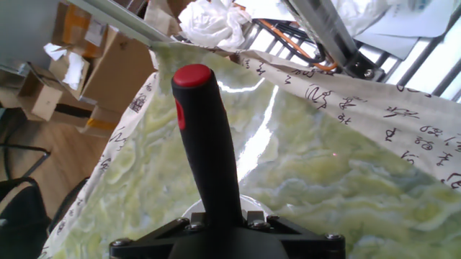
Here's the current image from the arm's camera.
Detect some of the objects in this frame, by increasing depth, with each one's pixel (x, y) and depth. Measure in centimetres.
white paper sheet: [431, 21]; 40.9 cm
white paper sheet: [400, 47]; 42.2 cm
crumpled white plastic bag: [215, 23]; 54.3 cm
cardboard box: [75, 29]; 143.0 cm
black chair: [25, 221]; 147.7 cm
white paper sheet: [94, 34]; 148.4 cm
cardboard box: [42, 97]; 158.8 cm
white paper sheet: [72, 77]; 158.8 cm
cardboard box: [114, 79]; 161.8 cm
white paper sheet: [50, 49]; 165.5 cm
cardboard box: [59, 68]; 168.5 cm
cardboard box: [102, 122]; 180.2 cm
cardboard box: [9, 98]; 187.9 cm

